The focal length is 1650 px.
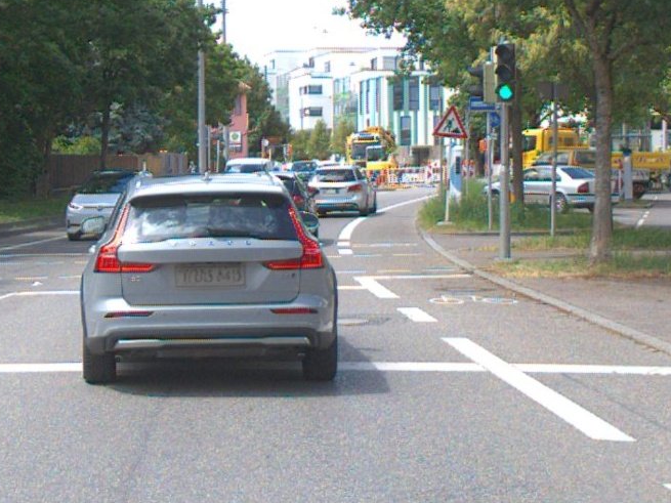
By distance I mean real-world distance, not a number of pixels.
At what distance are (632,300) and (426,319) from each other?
2988mm

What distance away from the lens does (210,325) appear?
11.0 metres

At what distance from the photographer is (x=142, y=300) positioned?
11.1 metres

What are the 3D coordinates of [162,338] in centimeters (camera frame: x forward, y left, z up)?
(1098, 115, -55)

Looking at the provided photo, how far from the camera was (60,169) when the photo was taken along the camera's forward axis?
6330 centimetres

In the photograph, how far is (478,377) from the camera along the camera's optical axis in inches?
487

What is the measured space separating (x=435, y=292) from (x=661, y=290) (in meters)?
2.63

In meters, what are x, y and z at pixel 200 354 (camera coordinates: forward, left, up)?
(11.41, 0.93, -0.68)

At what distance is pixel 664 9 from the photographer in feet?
72.8

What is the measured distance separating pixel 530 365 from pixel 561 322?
351 cm

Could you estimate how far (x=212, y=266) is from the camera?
11.1 m

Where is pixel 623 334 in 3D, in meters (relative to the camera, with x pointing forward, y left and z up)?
(15.62, -2.62, -0.72)

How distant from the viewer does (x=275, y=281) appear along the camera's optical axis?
1117cm

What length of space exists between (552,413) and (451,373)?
6.41ft

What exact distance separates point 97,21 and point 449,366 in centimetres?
3536

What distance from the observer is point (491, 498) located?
26.1 feet

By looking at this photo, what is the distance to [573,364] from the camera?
43.7 ft

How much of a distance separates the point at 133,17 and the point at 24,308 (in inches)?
1109
